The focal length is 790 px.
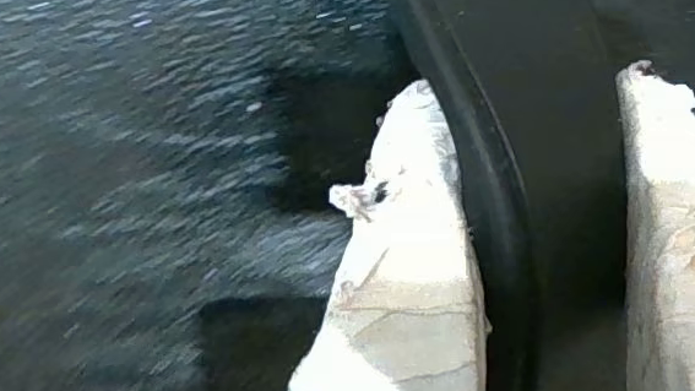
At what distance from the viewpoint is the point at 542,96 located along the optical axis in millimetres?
101

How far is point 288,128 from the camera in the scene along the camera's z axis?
158 millimetres

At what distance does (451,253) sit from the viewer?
89 millimetres

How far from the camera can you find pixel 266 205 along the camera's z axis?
16.3 cm

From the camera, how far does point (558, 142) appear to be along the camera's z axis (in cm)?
10.0

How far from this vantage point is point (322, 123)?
15.7 cm

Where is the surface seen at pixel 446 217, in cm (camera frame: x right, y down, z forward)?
(1.2, 0.3, 9.3)

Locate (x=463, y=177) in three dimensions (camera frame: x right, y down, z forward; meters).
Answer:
(0.015, -0.002, 0.101)

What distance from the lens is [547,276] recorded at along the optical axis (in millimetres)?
96

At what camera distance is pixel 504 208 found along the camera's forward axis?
9.7cm

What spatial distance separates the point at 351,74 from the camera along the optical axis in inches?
6.03
